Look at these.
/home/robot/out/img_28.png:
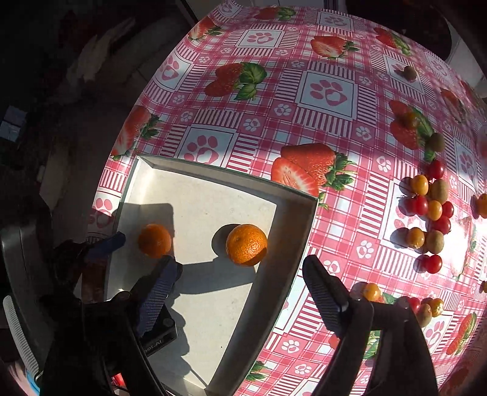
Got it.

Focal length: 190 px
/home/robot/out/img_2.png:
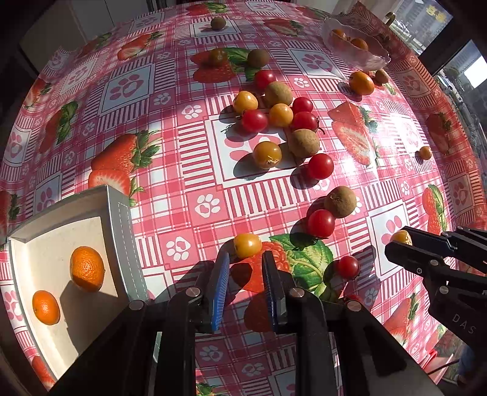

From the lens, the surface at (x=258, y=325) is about thirteen centimetres away.
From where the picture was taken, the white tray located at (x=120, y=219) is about twelve centimetres away.
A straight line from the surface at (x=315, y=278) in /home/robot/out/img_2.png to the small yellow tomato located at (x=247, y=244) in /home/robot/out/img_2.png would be seven centimetres long.
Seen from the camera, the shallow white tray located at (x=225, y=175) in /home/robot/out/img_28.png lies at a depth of eighteen centimetres.
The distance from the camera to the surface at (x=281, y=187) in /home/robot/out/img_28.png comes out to fifteen centimetres.
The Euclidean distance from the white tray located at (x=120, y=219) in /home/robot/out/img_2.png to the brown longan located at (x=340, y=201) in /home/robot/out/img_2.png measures seventeen centimetres.
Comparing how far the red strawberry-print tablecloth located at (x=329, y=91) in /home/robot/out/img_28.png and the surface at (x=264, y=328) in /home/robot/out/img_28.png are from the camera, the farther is the red strawberry-print tablecloth located at (x=329, y=91) in /home/robot/out/img_28.png.
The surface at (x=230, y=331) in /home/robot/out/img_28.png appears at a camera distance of seventeen centimetres.
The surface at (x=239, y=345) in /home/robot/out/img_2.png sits thirteen centimetres from the camera.
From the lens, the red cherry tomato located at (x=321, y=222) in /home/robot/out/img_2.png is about thirteen centimetres away.
